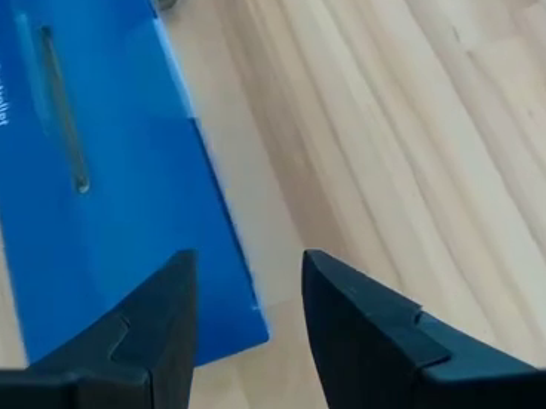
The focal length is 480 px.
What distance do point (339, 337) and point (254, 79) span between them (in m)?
0.286

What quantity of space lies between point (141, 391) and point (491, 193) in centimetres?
32.5

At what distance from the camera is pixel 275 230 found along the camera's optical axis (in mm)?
320

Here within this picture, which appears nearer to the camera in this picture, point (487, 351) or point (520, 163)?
point (487, 351)

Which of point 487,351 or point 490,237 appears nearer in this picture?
point 487,351

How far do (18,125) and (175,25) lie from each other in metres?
0.247

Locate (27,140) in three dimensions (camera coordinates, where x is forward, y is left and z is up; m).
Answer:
(0.135, 0.073, 0.019)

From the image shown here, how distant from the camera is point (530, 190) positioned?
340 millimetres

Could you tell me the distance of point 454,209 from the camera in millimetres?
333

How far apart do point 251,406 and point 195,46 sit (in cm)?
25.0

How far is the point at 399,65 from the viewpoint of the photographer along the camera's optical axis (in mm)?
359

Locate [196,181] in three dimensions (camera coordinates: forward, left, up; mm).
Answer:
(134, 22, 7)

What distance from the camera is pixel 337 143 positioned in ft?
1.115

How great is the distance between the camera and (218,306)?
126 millimetres

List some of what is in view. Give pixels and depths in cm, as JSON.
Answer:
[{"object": "blue box", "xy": [88, 138], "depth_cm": 13.5}]

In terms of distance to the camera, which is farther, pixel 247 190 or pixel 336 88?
pixel 336 88

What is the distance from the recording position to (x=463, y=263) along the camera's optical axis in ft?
1.061

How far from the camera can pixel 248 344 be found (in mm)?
124
